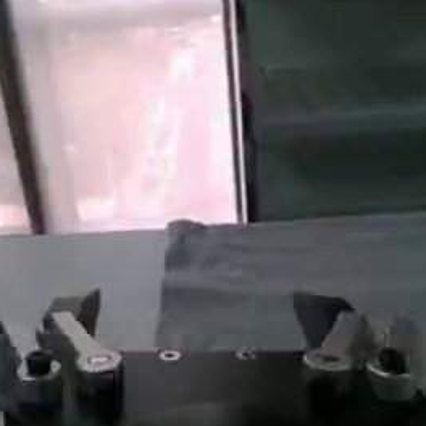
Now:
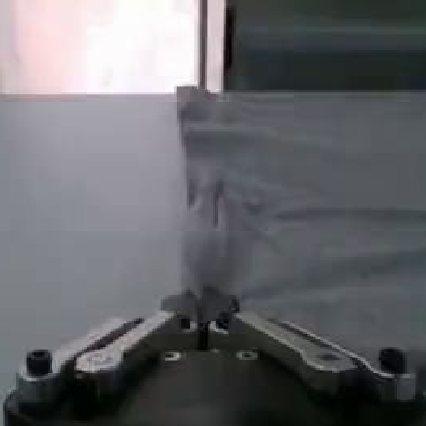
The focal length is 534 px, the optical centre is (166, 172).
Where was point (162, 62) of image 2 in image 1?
[199, 140]
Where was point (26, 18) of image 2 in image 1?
[68, 109]
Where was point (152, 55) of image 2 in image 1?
[189, 135]
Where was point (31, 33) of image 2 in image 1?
[73, 122]
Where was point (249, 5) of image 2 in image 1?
[274, 88]
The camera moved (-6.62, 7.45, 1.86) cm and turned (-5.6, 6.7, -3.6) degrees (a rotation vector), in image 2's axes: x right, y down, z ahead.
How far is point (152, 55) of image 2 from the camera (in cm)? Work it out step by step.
Match in image 1: (189, 135)
Lens distortion: small
With the camera's turn undone = (189, 135) rotated by (5.6, -6.7, 3.6) degrees = (130, 81)
Shift in y = 81 - 55 = 26 px
Pixels from centre = 81 - 172 = -91 px
Depth = (focal length * move down - pixels from centre * move ahead) / shift = (534 * 7.45 - (-91) * 1.86) / 26 = (3978.3 - (-169.26)) / 26 = 4147.56 / 26 = 159.5 cm
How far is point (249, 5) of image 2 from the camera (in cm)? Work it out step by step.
Match in image 1: (274, 88)
Lens distortion: small
With the camera's turn undone = (274, 88) rotated by (5.6, -6.7, 3.6) degrees = (218, 41)
Shift in y = 41 - 5 = 36 px
Pixels from centre = 41 - 172 = -131 px
Depth = (focal length * move down - pixels from centre * move ahead) / shift = (534 * 7.45 - (-131) * 1.86) / 36 = (3978.3 - (-243.66)) / 36 = 4221.96 / 36 = 117.3 cm
